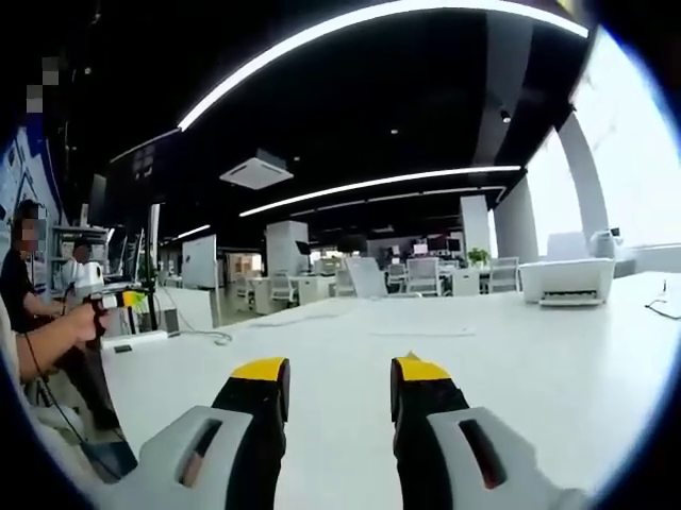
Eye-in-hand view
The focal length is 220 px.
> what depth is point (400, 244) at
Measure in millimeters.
5485
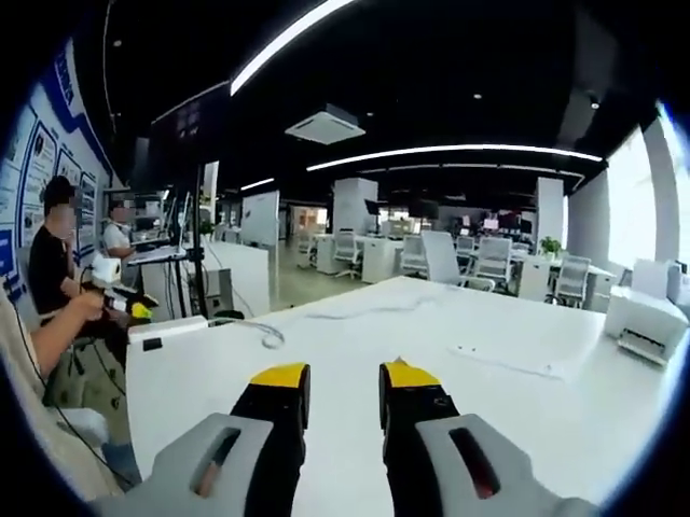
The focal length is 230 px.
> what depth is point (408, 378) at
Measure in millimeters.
88
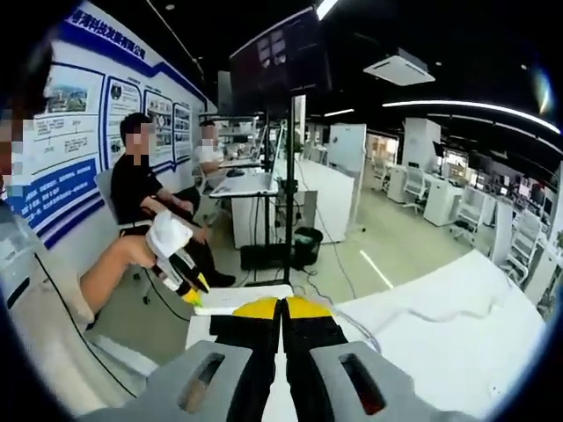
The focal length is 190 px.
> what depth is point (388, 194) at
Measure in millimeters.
3665
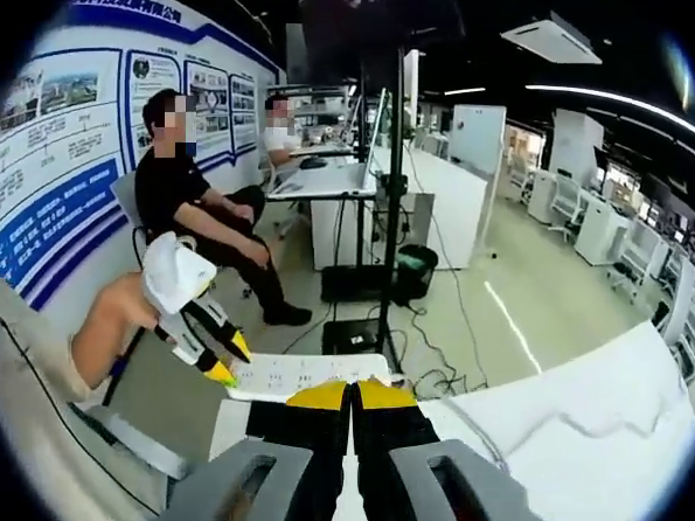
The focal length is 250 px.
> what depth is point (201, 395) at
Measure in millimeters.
942
